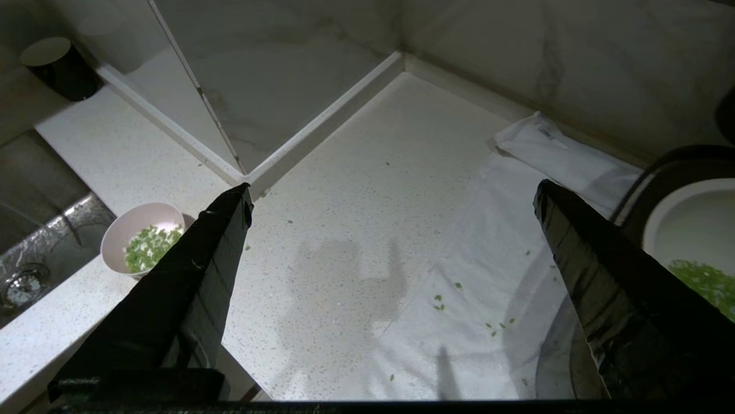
How far away from the viewer does the spot at (575,116) sit (cm)? No need to be exact. Answer: It's 60 cm away.
Estimate how far from the lens the spot at (482,82) is. Use cm. No need to be exact. Answer: 67 cm.
I want to know how far the spot at (480,307) is from the camera. Use cm. No need to be exact. Answer: 49 cm, roughly.
Depth comparison between the spot at (435,135) and the spot at (344,309): which is farther? Answer: Farther: the spot at (435,135)
